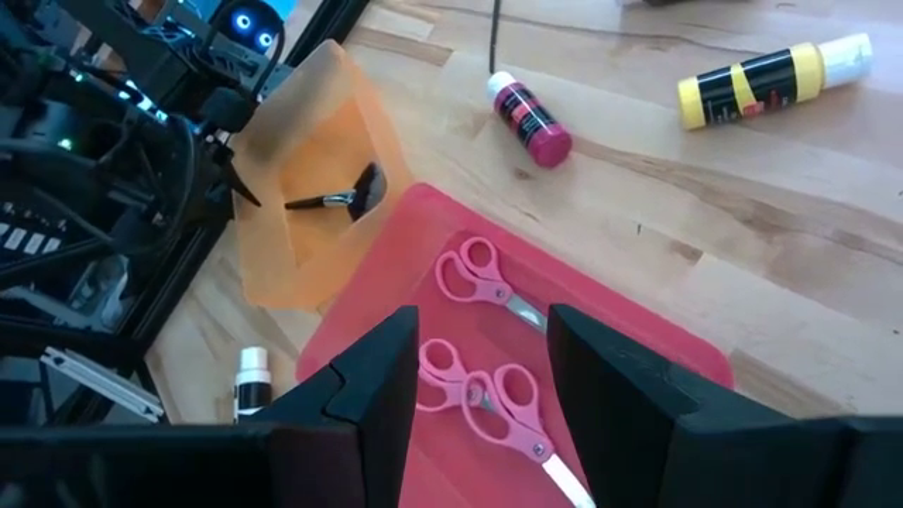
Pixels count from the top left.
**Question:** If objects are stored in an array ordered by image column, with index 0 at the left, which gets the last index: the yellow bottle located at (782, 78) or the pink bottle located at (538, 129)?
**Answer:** the yellow bottle

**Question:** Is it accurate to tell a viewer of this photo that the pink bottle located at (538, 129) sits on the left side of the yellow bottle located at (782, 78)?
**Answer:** yes

